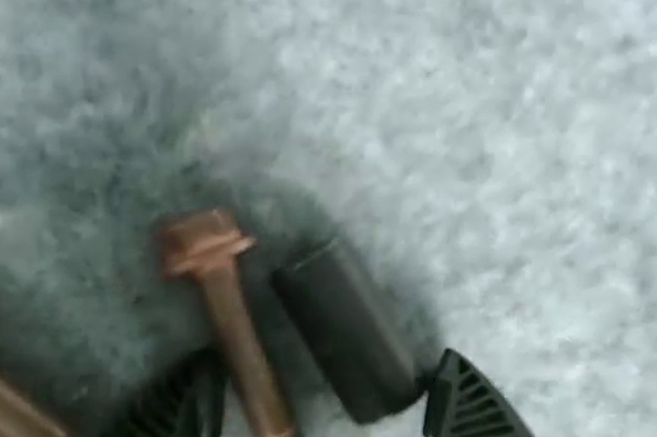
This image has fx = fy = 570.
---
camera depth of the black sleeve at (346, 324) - 11cm
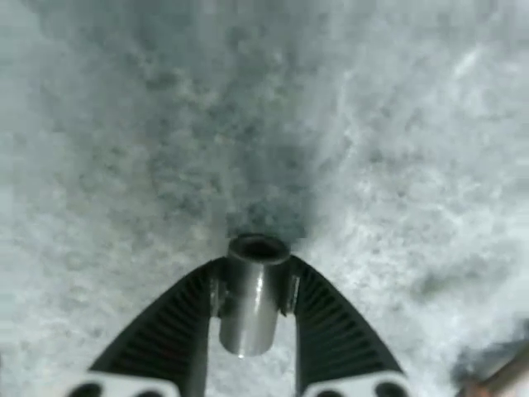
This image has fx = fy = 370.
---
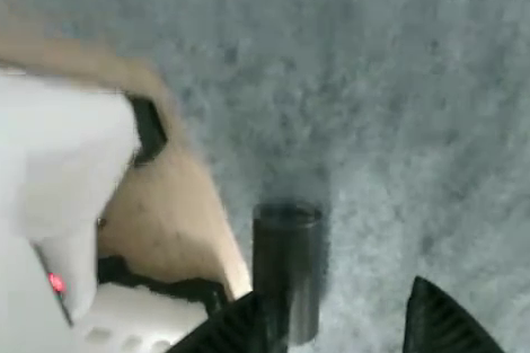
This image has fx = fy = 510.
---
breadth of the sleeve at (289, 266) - 2cm
